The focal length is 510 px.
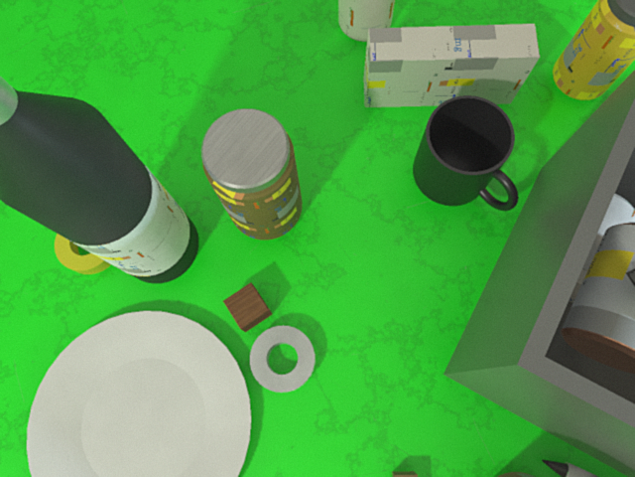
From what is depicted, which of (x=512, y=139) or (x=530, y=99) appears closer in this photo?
(x=512, y=139)

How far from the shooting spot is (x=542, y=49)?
2.065 ft

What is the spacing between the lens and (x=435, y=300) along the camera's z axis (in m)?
0.547

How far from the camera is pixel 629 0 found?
0.480 meters

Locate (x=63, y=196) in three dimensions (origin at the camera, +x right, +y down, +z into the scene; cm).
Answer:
(-16.4, -2.7, 33.2)

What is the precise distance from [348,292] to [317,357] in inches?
2.96

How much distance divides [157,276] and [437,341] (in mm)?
298

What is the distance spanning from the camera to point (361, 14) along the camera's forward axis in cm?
59.0

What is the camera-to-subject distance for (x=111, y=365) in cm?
53.2

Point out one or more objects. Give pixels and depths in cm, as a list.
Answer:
- mug [467,148]: 59.1 cm
- block [247,307]: 51.6 cm
- box [447,64]: 53.3 cm

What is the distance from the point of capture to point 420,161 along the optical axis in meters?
0.544

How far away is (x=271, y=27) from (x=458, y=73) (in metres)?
0.249

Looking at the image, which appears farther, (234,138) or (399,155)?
(399,155)

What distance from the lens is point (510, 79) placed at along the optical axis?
1.836 ft

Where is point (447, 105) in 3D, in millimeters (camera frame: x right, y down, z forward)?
(132, -134, 521)

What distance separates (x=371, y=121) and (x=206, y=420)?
37.7cm

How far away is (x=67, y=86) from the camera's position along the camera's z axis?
63.4 centimetres
